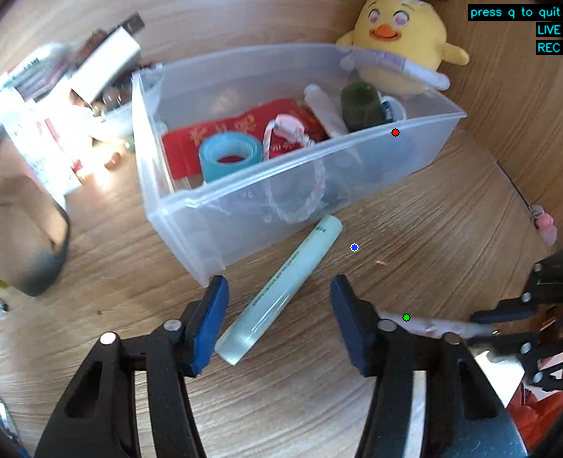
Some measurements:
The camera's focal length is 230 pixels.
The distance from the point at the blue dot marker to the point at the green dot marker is 61 mm.
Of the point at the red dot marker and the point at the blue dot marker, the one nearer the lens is the point at the red dot marker.
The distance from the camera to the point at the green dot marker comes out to 127 mm.
